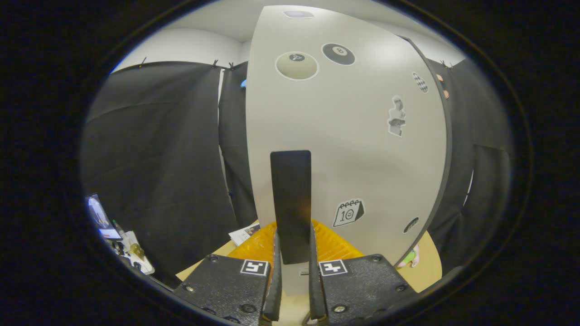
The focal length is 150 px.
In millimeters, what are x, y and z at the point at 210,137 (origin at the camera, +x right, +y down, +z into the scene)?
(-553, -238, 847)

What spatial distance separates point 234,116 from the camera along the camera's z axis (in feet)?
2.84

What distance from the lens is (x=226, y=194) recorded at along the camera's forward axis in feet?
3.06

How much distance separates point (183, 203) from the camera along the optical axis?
0.74 m

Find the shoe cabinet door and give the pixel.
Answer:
[358, 149]

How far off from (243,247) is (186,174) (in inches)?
36.77

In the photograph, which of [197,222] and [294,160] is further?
[197,222]

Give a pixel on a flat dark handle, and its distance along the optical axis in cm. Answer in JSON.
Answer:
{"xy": [291, 203], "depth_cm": 11.4}

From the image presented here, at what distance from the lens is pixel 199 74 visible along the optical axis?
69.6 centimetres

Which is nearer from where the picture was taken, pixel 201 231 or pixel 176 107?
pixel 176 107

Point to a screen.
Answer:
(100,217)

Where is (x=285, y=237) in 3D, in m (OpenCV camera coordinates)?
(-0.008, 0.070, 0.117)

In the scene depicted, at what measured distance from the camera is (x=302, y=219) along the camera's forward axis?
117 millimetres

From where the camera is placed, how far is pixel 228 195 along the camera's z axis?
94.0cm

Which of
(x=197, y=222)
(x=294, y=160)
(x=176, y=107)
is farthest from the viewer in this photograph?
(x=197, y=222)

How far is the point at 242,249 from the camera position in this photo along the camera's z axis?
0.09 metres

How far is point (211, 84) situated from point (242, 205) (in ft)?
3.38

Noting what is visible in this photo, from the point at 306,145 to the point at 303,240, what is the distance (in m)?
0.10

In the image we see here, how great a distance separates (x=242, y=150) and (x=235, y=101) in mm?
407

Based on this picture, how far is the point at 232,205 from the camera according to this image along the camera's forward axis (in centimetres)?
96.6
